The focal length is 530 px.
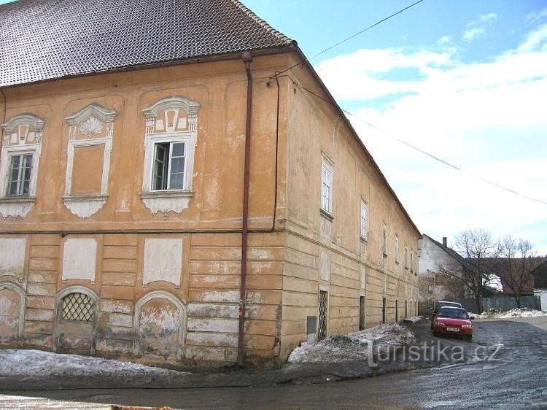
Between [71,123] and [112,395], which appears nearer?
[112,395]

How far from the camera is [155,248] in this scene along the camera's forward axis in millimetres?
12562

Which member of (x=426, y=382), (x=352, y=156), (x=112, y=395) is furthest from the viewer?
(x=352, y=156)

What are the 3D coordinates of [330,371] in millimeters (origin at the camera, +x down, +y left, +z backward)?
(3476, -1194, -11109)

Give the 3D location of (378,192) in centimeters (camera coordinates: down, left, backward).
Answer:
(-57, -500, -2525)

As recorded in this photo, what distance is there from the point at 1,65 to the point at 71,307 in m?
7.94

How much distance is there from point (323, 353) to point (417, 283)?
30.6 meters

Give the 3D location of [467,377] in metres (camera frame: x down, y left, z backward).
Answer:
(3.64, -4.10, -11.23)

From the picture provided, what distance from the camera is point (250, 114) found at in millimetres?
12258

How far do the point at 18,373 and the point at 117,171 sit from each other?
5.12 metres

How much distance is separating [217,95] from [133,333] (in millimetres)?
5927

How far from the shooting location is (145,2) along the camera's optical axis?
1738 centimetres

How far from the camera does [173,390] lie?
9.27 metres

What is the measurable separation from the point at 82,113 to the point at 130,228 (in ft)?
11.5

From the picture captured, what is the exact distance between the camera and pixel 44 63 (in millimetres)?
15180

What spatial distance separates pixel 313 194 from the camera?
1421cm

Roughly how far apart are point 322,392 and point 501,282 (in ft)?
208

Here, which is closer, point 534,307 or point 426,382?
point 426,382

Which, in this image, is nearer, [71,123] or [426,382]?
[426,382]

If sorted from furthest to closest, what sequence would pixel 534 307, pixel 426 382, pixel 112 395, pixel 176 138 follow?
1. pixel 534 307
2. pixel 176 138
3. pixel 426 382
4. pixel 112 395

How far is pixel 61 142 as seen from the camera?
14062mm

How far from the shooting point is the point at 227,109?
41.4ft

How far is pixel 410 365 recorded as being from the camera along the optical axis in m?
12.9
